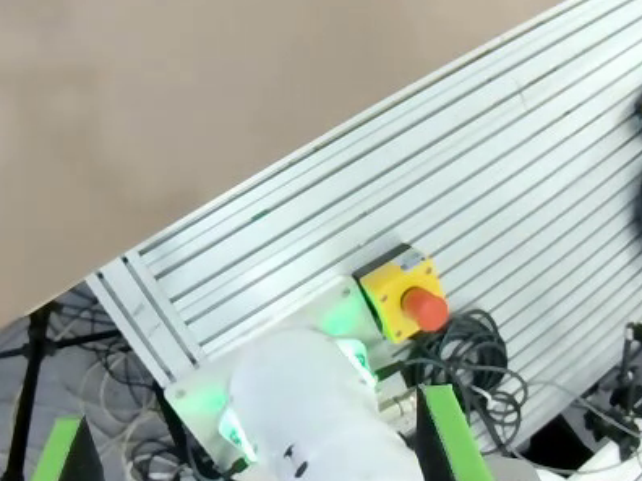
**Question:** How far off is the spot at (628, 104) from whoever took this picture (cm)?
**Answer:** approx. 74.8 cm

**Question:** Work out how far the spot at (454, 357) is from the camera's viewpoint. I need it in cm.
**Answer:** approx. 72.1 cm

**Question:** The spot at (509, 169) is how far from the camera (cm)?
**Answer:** approx. 69.9 cm

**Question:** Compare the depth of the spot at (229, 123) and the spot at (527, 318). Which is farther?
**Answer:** the spot at (527, 318)

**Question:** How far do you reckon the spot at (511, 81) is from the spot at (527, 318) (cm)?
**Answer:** approx. 32.3 cm

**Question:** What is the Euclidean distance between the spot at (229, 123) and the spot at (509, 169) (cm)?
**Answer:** approx. 41.0 cm

